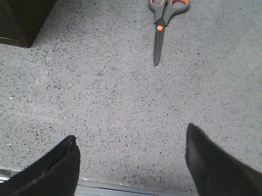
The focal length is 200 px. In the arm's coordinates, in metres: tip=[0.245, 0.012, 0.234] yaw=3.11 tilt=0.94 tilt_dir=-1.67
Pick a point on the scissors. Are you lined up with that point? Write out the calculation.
Scissors: at (163, 24)
Spot straight below the gripper: (125, 186)
Offset right in the image ≈ 0.066 m
Offset up in the image ≈ 0.257 m
Image right, in the arm's axes = (cos(yaw), sin(yaw)) = (cos(3.11), sin(3.11)) = (-1.000, 0.032)
Image up, in the arm's axes = (-sin(yaw), cos(yaw)) = (-0.032, -1.000)
Move = offset right × image right + offset up × image up = 0.066 × (-1.000, 0.032) + 0.257 × (-0.032, -1.000) = (-0.074, -0.255) m
Target = tip + move = (0.245, 0.012) + (-0.074, -0.255) = (0.171, -0.243) m
Distance to move = √((-0.074)² + (-0.255)²) = 0.266 m
Lined up (within 0.02 m)? 0.266 ≥ 0.02, so no
